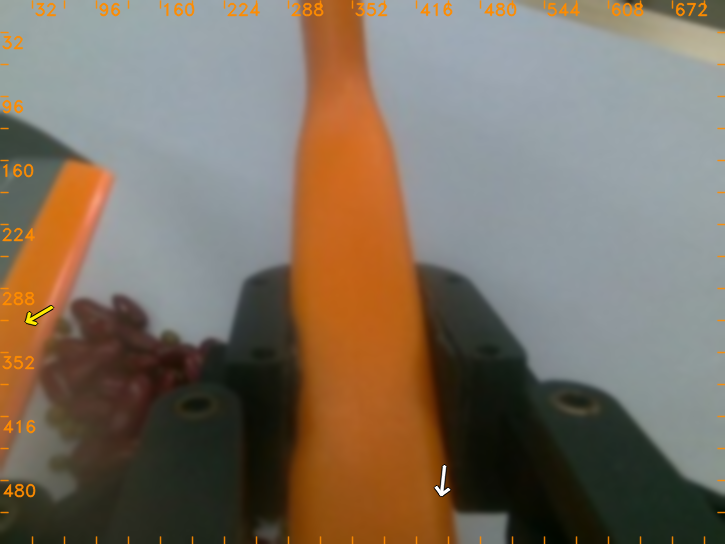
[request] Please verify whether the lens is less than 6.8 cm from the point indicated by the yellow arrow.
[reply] nope
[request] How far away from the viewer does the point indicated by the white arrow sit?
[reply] 7.4 cm
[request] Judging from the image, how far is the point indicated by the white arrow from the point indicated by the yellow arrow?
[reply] 13.4 cm
